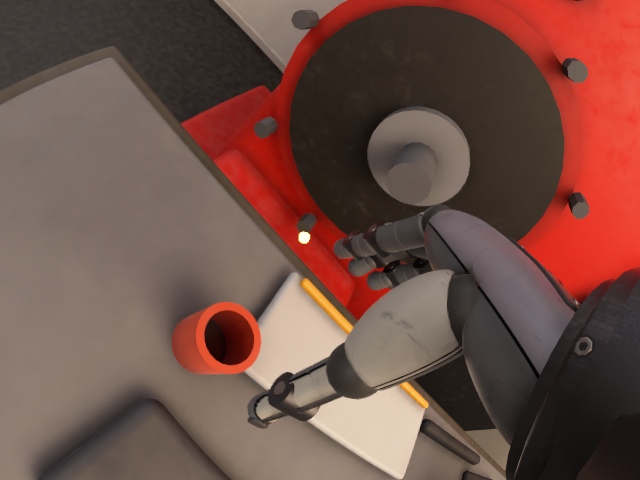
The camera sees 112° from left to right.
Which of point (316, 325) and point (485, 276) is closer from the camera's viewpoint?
point (485, 276)

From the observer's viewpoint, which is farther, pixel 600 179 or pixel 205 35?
pixel 205 35

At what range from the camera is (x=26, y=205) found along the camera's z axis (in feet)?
0.617

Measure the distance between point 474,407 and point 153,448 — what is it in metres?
1.072

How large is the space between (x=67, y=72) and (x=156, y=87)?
1303 millimetres

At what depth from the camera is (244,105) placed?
121.9cm

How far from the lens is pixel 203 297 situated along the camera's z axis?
0.277 metres

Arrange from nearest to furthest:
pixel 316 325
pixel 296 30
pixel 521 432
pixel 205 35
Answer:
pixel 521 432 → pixel 316 325 → pixel 205 35 → pixel 296 30

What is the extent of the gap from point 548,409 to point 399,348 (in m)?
0.043

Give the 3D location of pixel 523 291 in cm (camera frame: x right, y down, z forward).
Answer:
(4.4, 1.1, 6.1)

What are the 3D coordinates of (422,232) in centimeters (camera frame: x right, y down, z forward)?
(3.9, -0.3, 12.2)

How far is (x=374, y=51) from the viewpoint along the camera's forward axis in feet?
1.533

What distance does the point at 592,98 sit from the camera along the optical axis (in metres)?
0.386

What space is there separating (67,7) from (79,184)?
1816mm

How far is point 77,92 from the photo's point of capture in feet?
0.796

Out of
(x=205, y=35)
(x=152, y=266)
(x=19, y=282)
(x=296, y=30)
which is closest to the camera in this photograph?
(x=19, y=282)

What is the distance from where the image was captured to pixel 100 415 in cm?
18.0

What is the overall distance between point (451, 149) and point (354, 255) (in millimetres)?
408

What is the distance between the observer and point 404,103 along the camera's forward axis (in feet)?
1.651

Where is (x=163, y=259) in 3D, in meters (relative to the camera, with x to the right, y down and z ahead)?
(-0.136, 0.017, 0.263)

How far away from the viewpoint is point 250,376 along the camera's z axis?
0.266 m

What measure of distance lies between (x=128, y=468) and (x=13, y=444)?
0.299 feet

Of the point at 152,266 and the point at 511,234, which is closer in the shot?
the point at 152,266
